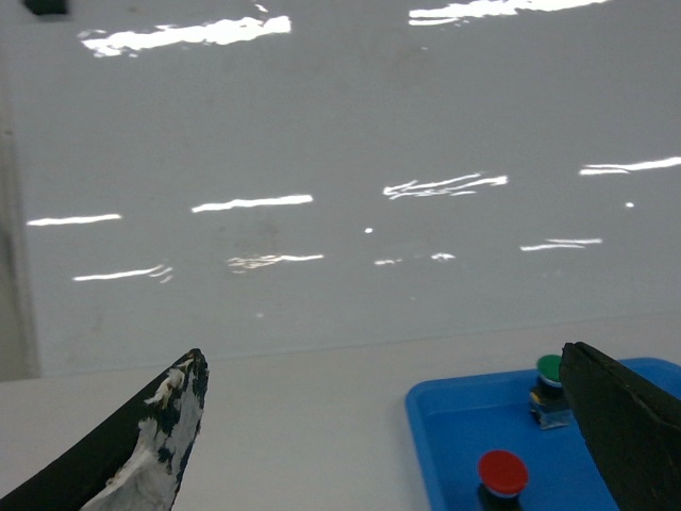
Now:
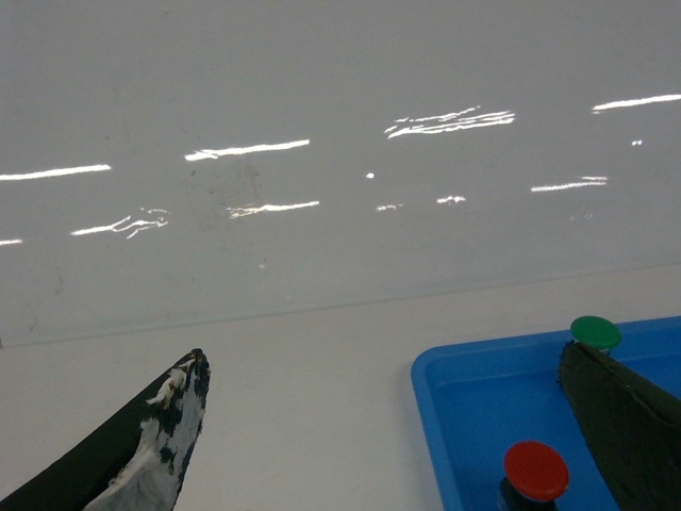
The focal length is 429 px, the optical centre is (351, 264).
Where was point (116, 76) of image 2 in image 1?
[164, 148]
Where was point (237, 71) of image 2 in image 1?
[264, 147]
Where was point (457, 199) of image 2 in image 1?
[450, 256]
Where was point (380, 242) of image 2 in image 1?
[380, 291]
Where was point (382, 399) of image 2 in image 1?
[380, 425]
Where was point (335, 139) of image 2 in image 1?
[343, 203]
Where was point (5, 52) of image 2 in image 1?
[78, 129]
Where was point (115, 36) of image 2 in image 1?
[166, 118]
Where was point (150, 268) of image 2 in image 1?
[178, 309]
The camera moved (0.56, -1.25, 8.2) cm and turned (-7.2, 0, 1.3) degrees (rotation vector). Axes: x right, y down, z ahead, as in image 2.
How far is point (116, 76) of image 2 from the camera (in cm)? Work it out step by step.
In image 1: (164, 148)
Lens distortion: small
Corrected for the turn = (164, 148) rotated by (7.2, 0, -1.3) degrees = (153, 92)
Disparity in x = 153 - 116 = 37 px
Pixels from centre = 153 - 351 = -198 px
Depth = (focal length * move right - pixels from centre * move ahead) / disparity = (429 * 0.56 - (-198) * 8.2) / 37 = (240.24 - (-1623.6)) / 37 = 1863.84 / 37 = 50.4 cm
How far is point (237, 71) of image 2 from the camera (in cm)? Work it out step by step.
In image 1: (264, 147)
Lens distortion: small
Corrected for the turn = (264, 147) rotated by (7.2, 0, -1.3) degrees = (257, 89)
Disparity in x = 257 - 237 = 20 px
Pixels from centre = 257 - 351 = -94 px
Depth = (focal length * move right - pixels from centre * move ahead) / disparity = (429 * 0.56 - (-94) * 8.2) / 20 = (240.24 - (-770.8)) / 20 = 1011.04 / 20 = 50.6 cm
